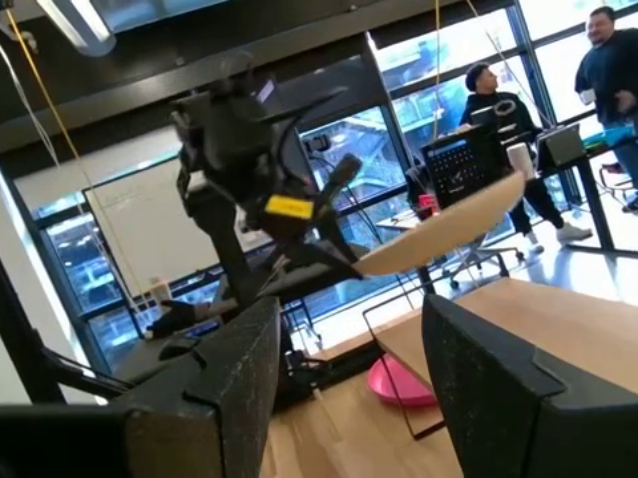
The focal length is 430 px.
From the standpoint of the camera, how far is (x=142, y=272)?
3257mm

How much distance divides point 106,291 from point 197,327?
2.508m

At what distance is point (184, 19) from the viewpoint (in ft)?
10.682

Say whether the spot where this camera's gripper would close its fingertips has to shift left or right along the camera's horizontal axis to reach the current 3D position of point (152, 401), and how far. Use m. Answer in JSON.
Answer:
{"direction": "left", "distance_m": 0.031}

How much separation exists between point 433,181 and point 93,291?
268.0 centimetres

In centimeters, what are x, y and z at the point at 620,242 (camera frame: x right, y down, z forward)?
(217.8, 2.4, 313.4)

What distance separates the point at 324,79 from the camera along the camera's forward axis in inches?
140.81

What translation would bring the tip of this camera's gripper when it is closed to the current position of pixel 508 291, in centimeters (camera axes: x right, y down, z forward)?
(21.8, 4.4, 41.2)

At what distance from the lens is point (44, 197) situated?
3212 mm

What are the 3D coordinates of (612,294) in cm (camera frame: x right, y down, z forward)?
(169.1, 31.9, 249.8)

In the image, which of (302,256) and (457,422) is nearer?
(457,422)

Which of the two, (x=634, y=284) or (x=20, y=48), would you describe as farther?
(x=20, y=48)

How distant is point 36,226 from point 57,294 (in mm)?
538

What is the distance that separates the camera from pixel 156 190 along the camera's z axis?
3.225 meters

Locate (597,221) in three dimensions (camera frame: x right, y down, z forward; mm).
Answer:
(2025, -131, 3153)

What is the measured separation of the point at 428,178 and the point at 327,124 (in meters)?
1.375

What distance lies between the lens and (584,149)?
9.095 ft

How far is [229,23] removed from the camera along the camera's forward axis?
10.931 feet

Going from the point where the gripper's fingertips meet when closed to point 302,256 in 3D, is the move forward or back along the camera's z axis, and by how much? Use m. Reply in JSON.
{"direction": "forward", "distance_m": 0.352}

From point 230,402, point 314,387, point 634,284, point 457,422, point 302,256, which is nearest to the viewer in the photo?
point 230,402

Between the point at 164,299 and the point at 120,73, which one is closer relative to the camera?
the point at 164,299

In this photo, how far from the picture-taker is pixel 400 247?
459mm

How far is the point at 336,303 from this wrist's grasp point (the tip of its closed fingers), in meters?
3.439

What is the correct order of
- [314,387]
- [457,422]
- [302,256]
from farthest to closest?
[314,387] → [302,256] → [457,422]

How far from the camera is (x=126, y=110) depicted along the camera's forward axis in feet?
10.612

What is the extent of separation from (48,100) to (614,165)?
15.682 ft

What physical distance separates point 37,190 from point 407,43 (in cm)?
320.1
